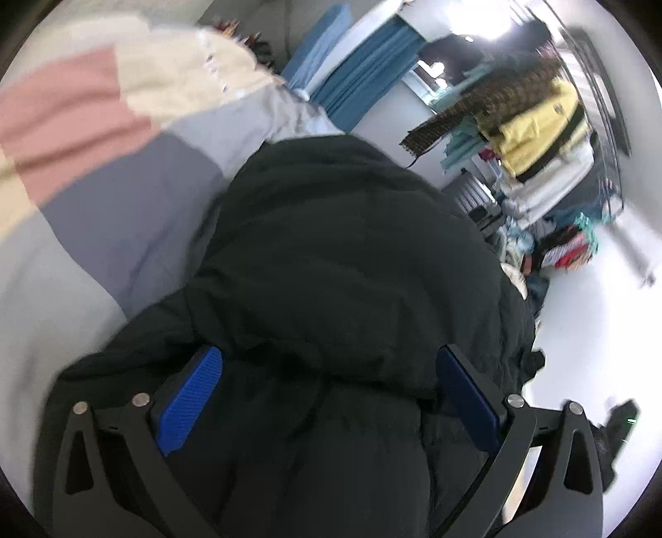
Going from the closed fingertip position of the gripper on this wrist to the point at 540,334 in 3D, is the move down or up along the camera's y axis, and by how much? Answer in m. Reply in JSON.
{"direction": "down", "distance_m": 0.469}

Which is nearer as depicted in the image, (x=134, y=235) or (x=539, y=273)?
(x=134, y=235)

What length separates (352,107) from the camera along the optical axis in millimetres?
1580

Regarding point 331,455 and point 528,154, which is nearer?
point 331,455

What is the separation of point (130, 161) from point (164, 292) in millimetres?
140

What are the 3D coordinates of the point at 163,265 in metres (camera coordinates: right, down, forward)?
(-0.122, -0.006, 0.161)

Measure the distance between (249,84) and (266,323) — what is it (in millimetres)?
512

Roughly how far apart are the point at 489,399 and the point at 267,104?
52.7 cm

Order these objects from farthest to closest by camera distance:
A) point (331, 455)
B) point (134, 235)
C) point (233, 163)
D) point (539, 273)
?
point (539, 273), point (233, 163), point (134, 235), point (331, 455)

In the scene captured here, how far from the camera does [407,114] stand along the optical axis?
5.365 ft

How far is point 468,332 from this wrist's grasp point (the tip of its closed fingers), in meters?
0.11

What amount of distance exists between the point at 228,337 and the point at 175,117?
28.7cm

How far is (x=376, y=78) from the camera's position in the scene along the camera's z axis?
1.40 m

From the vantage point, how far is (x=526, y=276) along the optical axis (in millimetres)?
1592

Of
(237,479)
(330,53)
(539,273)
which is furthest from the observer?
(539,273)

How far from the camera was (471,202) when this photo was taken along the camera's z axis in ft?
5.44

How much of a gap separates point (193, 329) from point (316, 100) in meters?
1.92

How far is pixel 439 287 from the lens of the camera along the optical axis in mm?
157

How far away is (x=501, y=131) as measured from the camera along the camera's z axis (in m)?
0.81

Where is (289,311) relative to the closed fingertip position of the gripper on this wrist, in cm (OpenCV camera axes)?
(-2.0, -1.4, 0.2)

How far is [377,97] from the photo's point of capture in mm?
1515

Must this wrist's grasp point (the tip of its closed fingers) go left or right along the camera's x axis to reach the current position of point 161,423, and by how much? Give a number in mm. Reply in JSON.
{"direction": "left", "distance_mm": 49}

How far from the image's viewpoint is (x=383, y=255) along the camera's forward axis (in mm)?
152

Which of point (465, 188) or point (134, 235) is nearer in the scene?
point (134, 235)

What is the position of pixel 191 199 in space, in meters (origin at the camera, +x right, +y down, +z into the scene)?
(-0.124, -0.067, 0.202)

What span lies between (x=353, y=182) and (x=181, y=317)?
13.8 cm

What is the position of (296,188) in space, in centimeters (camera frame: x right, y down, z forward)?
(-2.1, -5.6, 16.3)
